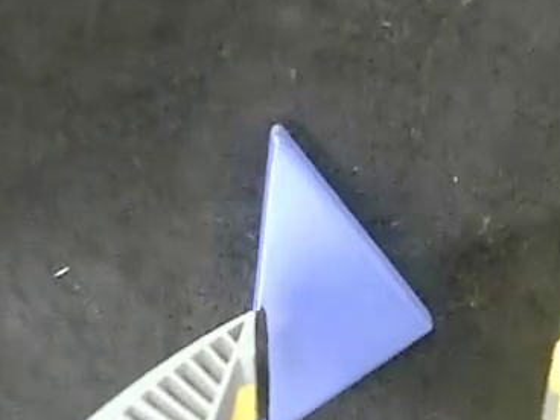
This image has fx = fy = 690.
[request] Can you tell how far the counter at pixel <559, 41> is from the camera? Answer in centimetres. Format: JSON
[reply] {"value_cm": 12.4}
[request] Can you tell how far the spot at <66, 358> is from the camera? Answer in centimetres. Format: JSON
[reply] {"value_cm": 14.3}
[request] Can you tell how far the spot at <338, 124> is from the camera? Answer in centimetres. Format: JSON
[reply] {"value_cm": 13.0}
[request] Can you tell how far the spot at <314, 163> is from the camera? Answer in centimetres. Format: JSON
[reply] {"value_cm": 13.1}
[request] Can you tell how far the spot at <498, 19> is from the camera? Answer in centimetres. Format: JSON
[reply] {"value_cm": 12.4}
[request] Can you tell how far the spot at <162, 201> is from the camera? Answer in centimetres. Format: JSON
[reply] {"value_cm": 13.5}
